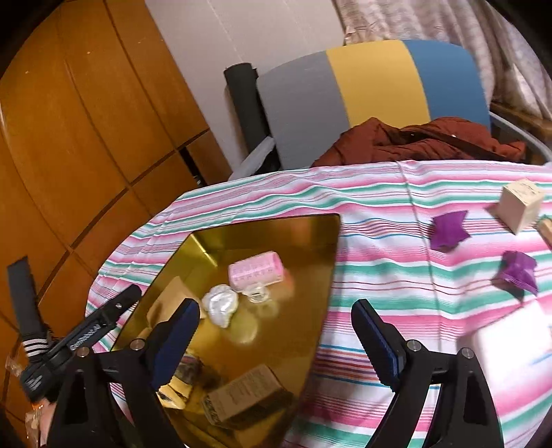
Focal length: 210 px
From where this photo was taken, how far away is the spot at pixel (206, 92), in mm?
The depth of the spot at pixel (206, 92) is 1064 mm.
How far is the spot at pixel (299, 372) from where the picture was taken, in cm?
The z-distance from the camera to the spot at pixel (299, 372) is 17 cm.
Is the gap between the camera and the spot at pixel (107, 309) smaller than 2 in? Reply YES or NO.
NO
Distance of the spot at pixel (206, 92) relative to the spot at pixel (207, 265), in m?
The estimated distance from the spot at pixel (206, 92) to the spot at pixel (207, 265) is 1.26 m.
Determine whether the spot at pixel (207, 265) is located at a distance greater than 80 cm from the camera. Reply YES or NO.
NO
